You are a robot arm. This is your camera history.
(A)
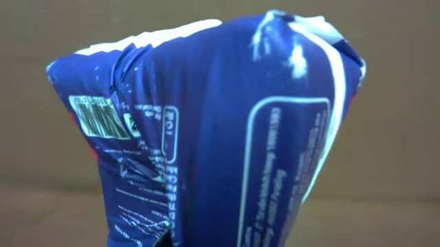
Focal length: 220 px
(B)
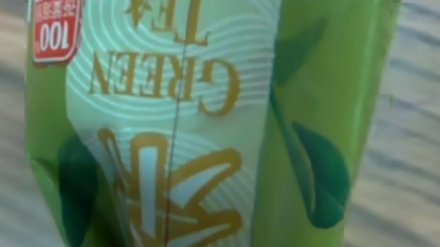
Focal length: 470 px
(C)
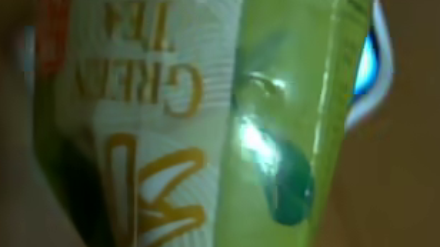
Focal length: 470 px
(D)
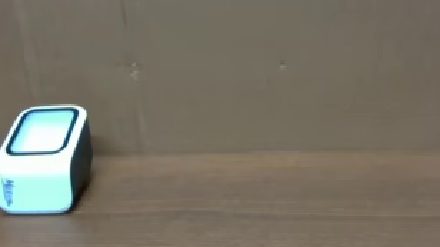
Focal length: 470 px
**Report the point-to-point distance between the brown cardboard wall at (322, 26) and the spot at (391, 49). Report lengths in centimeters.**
8.9cm

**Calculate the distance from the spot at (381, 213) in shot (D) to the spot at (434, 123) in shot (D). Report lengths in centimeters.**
19.2cm

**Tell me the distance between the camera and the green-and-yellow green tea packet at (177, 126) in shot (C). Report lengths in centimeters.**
6.0cm

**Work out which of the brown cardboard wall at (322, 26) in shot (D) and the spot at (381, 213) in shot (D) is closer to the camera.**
the spot at (381, 213) in shot (D)

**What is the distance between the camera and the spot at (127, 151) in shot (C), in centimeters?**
6.1cm

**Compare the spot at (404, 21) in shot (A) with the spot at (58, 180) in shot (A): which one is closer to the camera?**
the spot at (404, 21) in shot (A)

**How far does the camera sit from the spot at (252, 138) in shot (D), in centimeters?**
62.8cm

